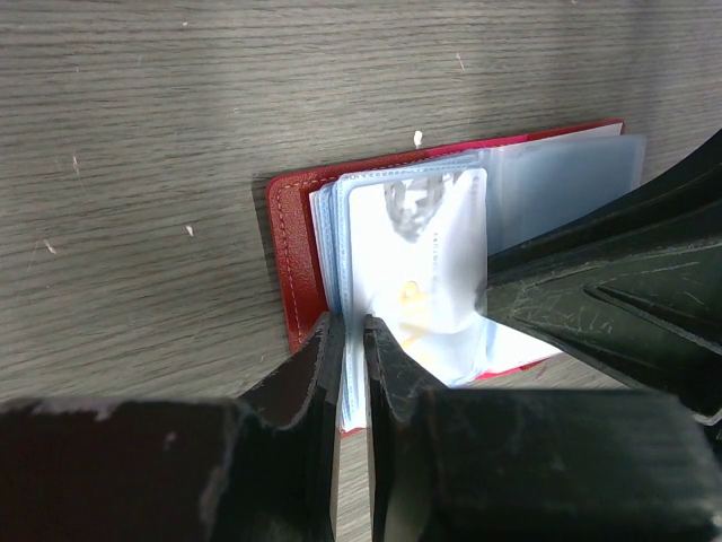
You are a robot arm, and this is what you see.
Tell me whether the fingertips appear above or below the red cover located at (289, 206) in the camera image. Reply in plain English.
In the camera image, the fingertips are below the red cover located at (289, 206).
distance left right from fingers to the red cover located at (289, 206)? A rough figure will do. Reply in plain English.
It comes to 2 centimeters left.
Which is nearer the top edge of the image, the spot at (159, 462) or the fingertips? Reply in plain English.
The fingertips are nearer the top of the image than the spot at (159, 462).
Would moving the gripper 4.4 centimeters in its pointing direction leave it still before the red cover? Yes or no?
no
